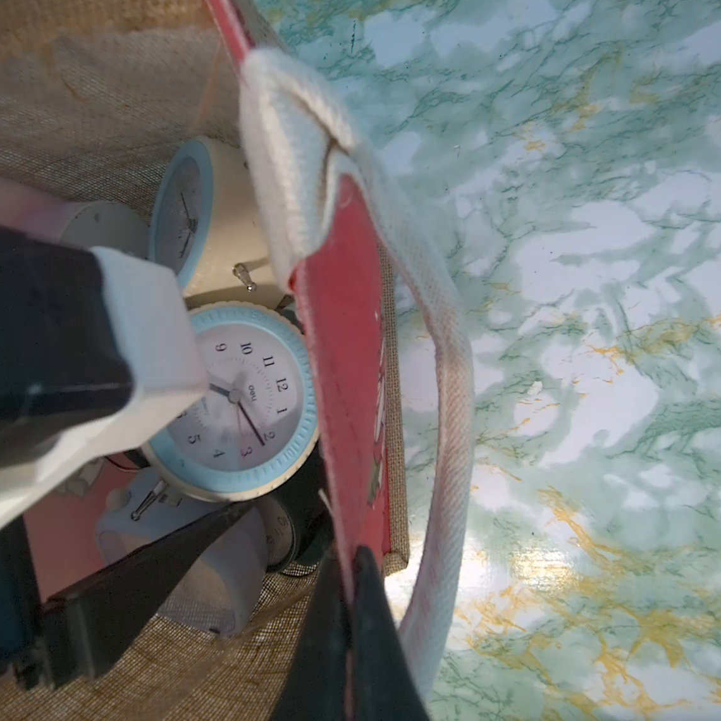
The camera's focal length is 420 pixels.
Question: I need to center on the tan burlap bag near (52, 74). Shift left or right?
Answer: Should be left.

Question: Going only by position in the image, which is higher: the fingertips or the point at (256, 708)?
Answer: The fingertips are higher in the image.

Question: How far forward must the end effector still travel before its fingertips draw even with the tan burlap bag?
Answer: Roughly 4.4 in.

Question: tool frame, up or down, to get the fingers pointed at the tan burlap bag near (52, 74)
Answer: It's up.

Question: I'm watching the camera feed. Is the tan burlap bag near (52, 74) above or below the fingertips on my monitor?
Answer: In the picture, the tan burlap bag near (52, 74) is above the fingertips.

